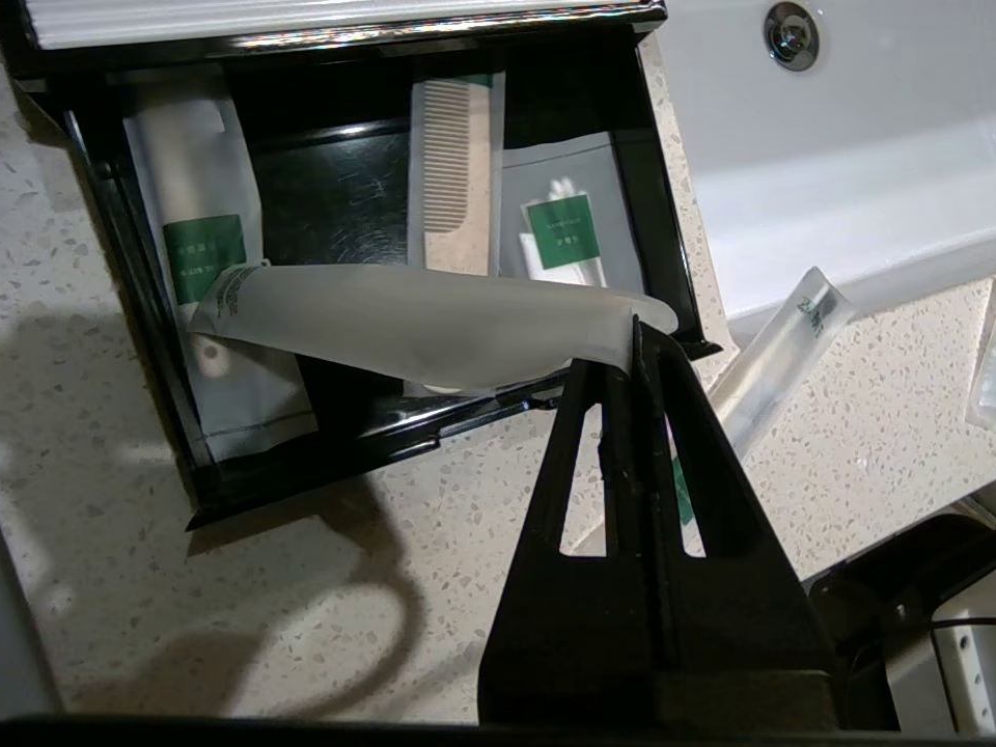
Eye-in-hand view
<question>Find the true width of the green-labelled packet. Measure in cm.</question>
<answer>2.5</answer>
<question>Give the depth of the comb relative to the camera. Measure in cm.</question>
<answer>28.1</answer>
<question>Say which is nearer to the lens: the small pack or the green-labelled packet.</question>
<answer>green-labelled packet</answer>
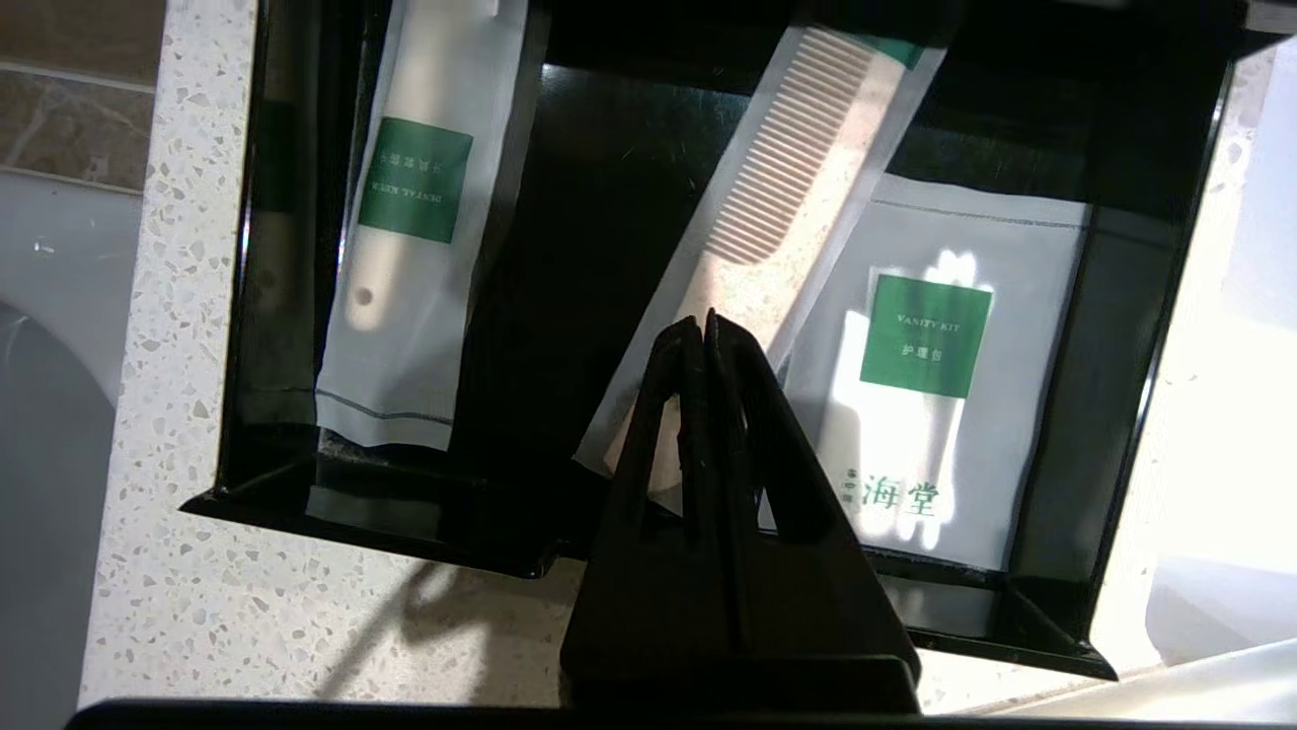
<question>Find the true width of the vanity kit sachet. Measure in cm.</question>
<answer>6.3</answer>
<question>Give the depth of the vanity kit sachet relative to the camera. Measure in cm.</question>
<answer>17.2</answer>
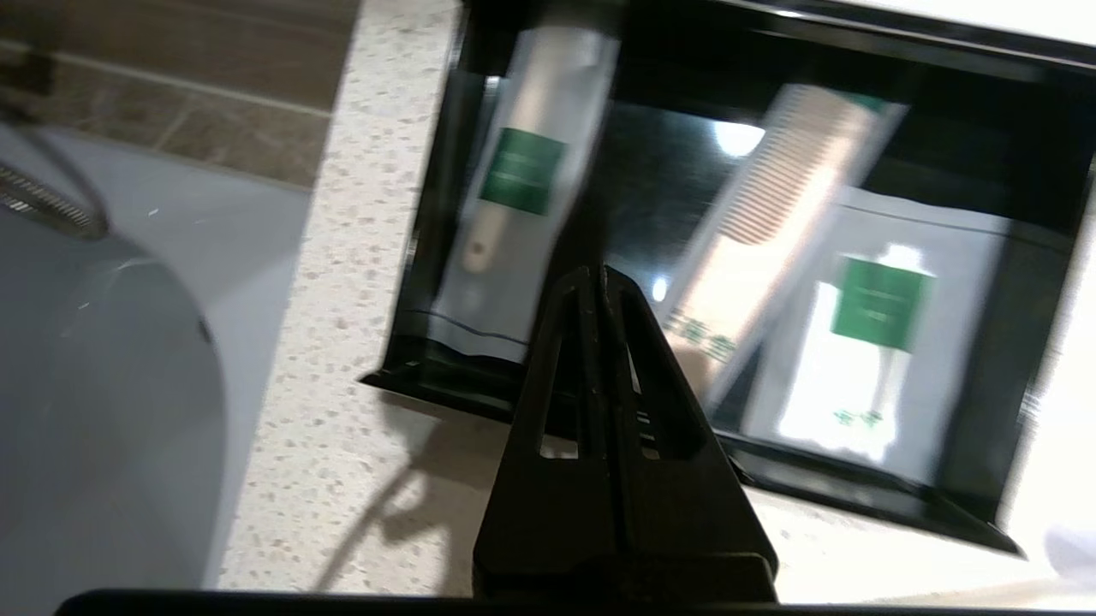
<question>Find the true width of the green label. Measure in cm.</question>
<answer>2.7</answer>
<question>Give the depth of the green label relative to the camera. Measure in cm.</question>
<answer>19.8</answer>
